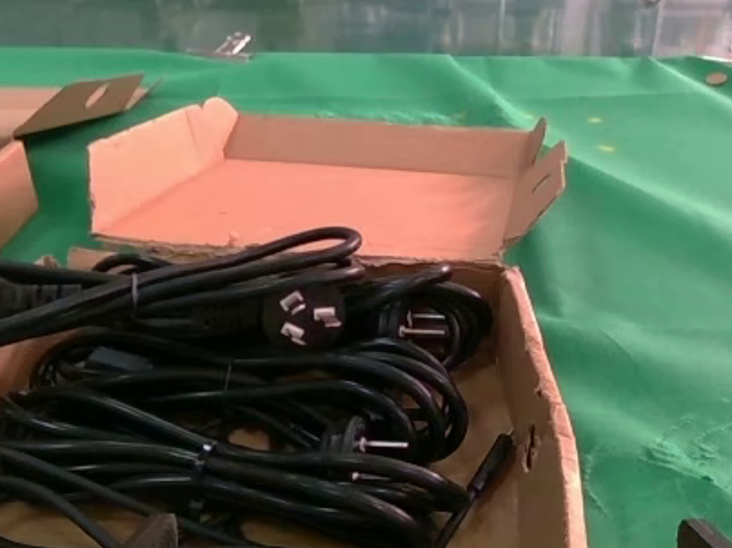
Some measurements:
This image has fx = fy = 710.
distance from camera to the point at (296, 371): 30.6 centimetres
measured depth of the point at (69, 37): 291.9 centimetres
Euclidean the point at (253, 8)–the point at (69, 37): 76.0 centimetres
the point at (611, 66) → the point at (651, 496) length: 48.7 centimetres
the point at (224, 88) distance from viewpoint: 64.9 centimetres
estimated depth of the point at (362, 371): 29.4 centimetres
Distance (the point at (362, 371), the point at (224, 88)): 43.2 centimetres
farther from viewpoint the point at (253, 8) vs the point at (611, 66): The point at (253, 8)
